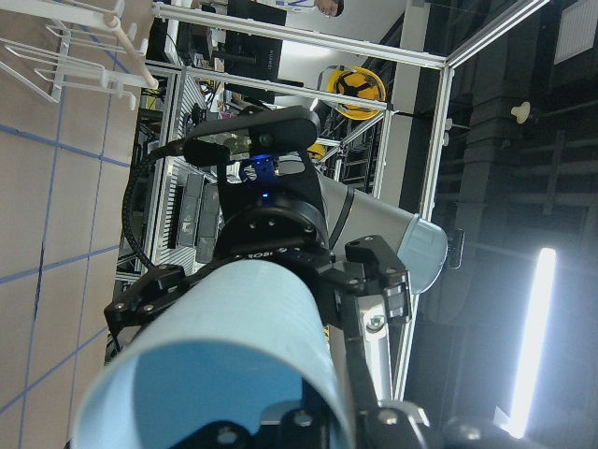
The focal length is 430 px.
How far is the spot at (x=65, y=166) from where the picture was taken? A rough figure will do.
Approx. 86 cm.

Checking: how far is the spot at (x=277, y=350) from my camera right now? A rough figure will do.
Approx. 12 cm.

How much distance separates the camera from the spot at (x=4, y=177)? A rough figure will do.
Approx. 66 cm.

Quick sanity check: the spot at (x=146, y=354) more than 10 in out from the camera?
No.

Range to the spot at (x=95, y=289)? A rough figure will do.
Approx. 111 cm.

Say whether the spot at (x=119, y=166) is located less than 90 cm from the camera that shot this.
No.

